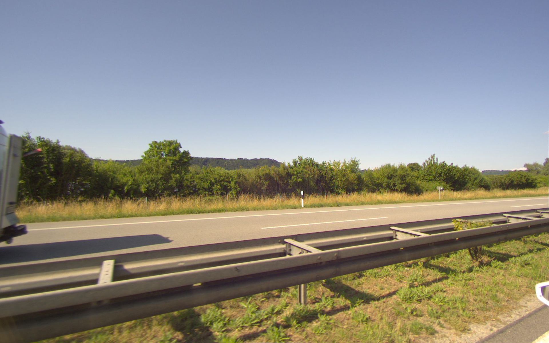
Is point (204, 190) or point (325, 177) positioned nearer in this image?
point (204, 190)

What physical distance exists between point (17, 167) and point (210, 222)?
18.2 ft

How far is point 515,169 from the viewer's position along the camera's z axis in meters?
55.0

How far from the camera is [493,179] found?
5227 centimetres

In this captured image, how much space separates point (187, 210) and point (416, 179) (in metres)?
35.9

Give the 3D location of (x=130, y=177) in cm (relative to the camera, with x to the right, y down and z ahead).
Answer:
(-321, 8, 618)

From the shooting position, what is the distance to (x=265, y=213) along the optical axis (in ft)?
41.2

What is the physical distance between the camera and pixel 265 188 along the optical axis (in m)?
29.9

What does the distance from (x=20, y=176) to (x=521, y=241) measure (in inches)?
409

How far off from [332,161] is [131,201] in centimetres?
2874

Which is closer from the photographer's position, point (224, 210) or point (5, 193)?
point (5, 193)

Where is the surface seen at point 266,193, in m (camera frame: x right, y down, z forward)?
(-1.04, 1.91, 28.35)

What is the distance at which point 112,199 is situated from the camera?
5831 millimetres

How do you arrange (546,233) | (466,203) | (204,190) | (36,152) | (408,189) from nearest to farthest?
(36,152) → (546,233) → (466,203) → (204,190) → (408,189)

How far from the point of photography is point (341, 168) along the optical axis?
32539mm

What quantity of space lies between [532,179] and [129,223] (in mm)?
75129

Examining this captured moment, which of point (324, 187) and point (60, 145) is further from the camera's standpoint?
point (324, 187)

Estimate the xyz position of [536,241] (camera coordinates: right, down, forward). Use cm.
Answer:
(589, 149, 638)

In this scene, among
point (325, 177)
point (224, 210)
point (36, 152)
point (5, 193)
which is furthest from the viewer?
point (325, 177)

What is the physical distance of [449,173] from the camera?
41.9m

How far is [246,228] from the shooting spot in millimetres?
8475

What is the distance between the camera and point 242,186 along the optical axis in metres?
27.5

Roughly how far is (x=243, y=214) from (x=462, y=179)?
4528cm
